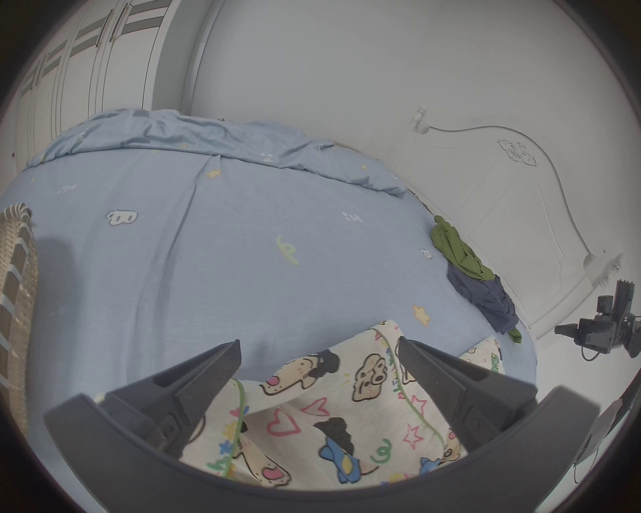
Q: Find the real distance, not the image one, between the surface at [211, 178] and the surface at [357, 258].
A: 30.7 centimeters
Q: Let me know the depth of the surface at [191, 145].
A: 33.2 centimeters
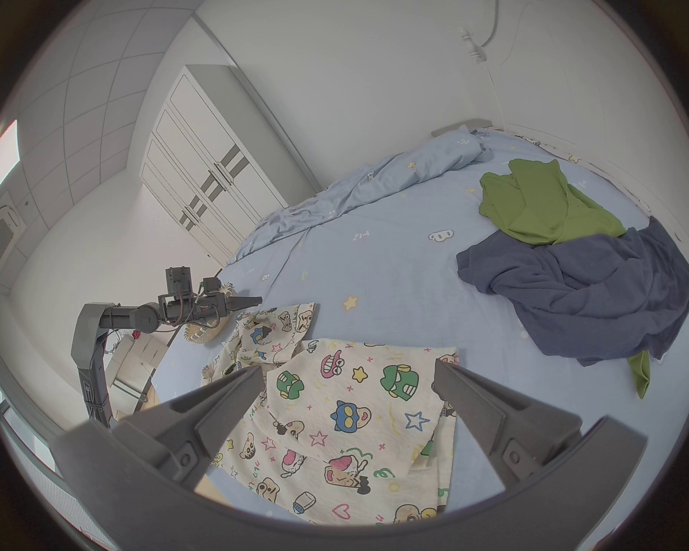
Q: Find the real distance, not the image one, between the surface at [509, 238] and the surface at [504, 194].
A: 9.1 centimeters
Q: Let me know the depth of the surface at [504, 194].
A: 27.0 centimeters
